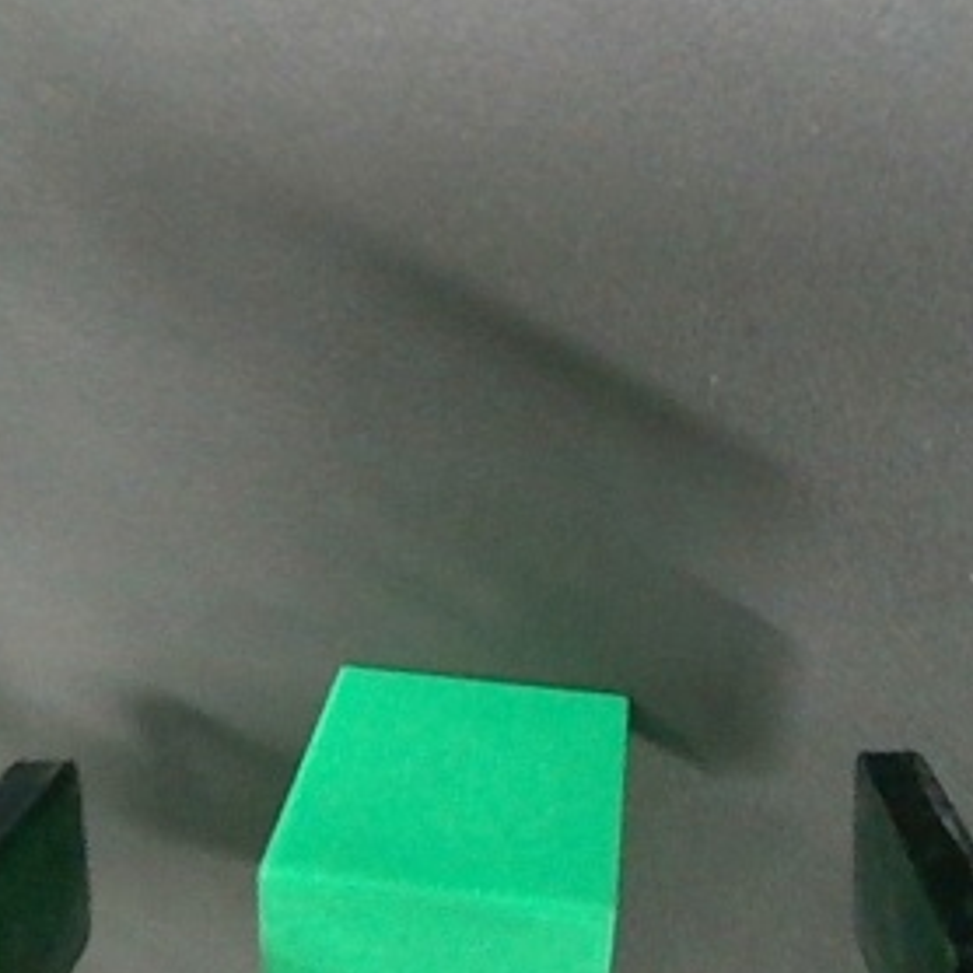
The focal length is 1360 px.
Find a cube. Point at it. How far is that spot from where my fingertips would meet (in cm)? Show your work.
Where the fingertips would meet: at (475, 849), depth ≈ 16.4 cm
Cube: at (449, 932), depth ≈ 13.3 cm
Ahead = object depth - fingertip depth = 13.3 - 16.4 = -3.1 cm
Right of the fingertips ≈ -0.1 cm
Down from the fingertips ≈ -0.4 cm
Straight-line distance = sqrt(ahead^2 + right^2 + down^2) = sqrt((-3.1)^2 + (-0.1)^2 + (-0.4)^2) = 3.1 cm
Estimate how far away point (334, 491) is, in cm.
15.1
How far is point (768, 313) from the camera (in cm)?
14.0
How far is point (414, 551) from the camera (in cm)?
15.3
